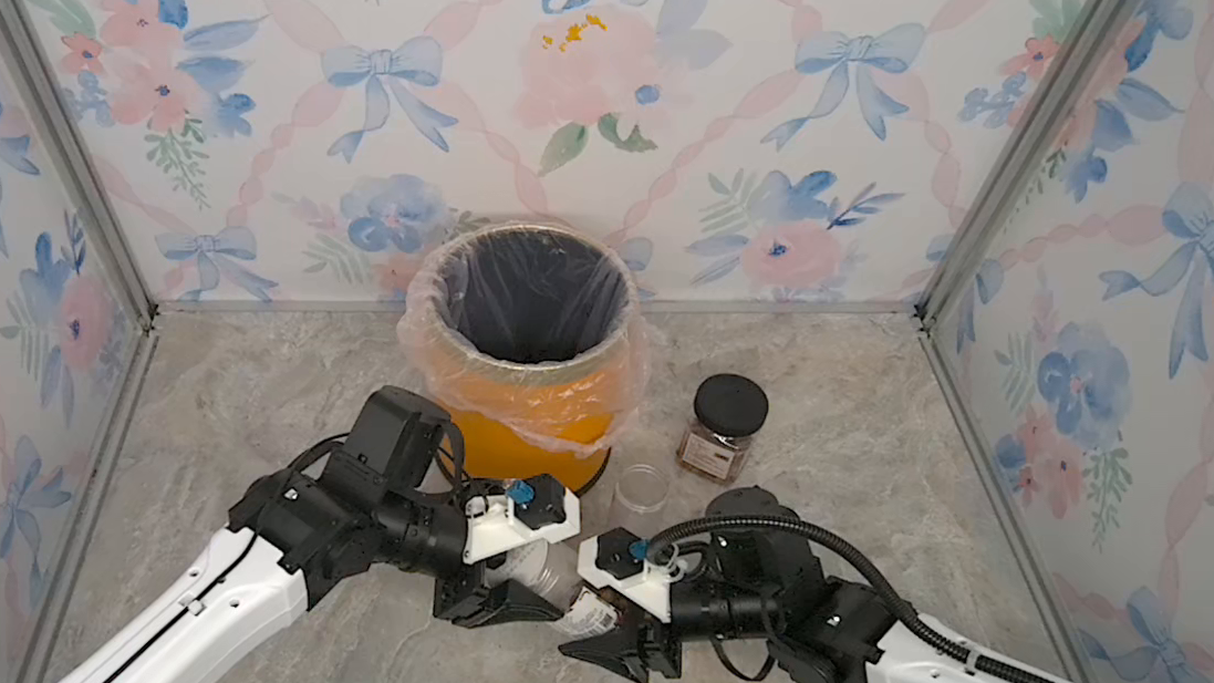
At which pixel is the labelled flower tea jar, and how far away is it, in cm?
(730, 404), 99.2 cm
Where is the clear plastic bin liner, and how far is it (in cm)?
(498, 321), 102.9 cm
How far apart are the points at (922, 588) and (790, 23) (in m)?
0.667
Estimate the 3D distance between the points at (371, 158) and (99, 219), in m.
0.376
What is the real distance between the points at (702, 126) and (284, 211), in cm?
56.7
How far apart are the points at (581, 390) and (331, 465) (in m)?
0.326
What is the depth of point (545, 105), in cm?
101.8
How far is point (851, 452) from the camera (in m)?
1.079
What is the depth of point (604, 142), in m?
1.063
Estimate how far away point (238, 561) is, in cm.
50.7
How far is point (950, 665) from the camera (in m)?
0.540
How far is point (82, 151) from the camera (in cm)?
104.5
